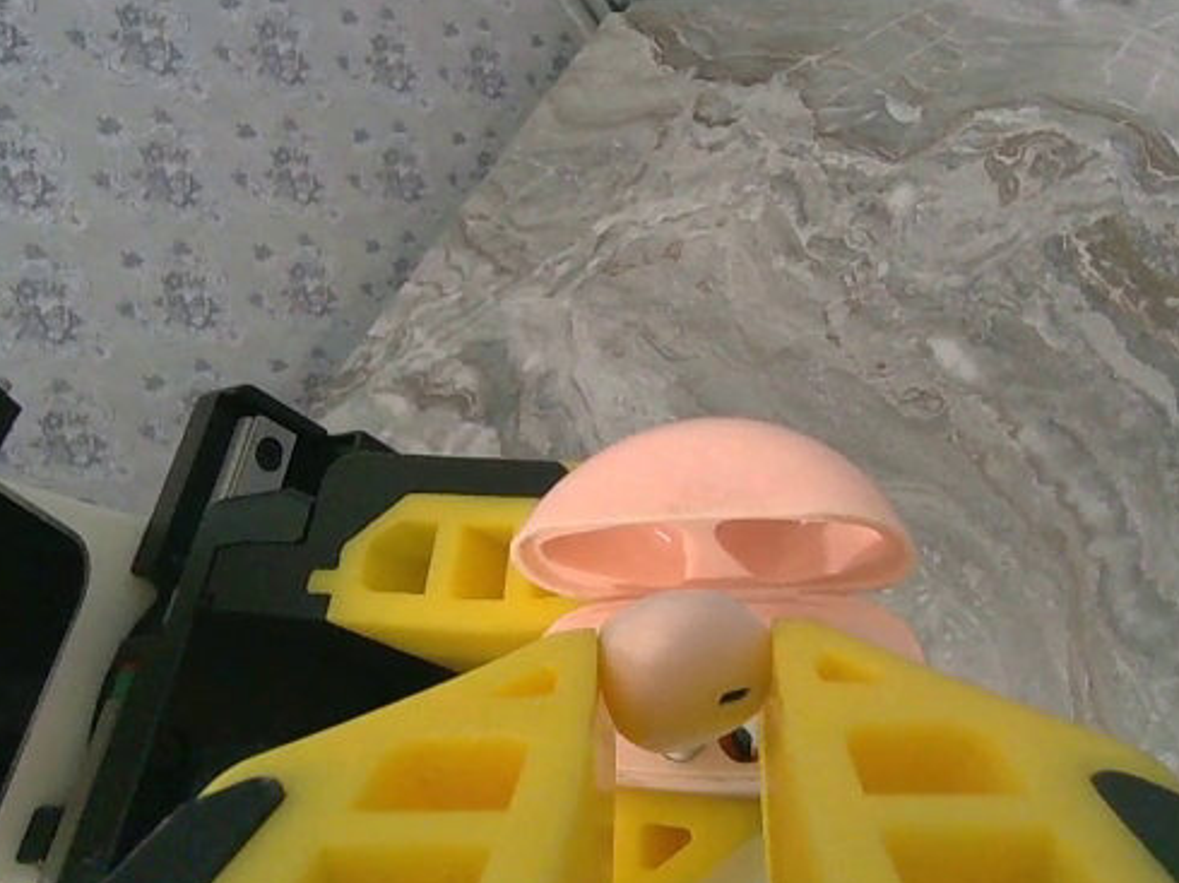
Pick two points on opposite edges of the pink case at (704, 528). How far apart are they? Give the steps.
Physical size ≈ 4.4 cm
Endpoints: (533, 513), (914, 548)
Size in the image = sqrt((914 - 533)^2 + (548 - 513)^2) = 383 px
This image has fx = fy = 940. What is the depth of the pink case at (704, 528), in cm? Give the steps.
Depth = focal length * physical size / size in the image = 940 * 4.4 / 383 = 10.8 cm
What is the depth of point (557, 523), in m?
0.11
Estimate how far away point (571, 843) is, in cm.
6.2
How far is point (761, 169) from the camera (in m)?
0.58
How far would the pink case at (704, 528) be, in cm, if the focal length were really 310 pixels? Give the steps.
Depth = focal length * physical size / size in the image = 310 * 4.4 / 383 = 3.6 cm
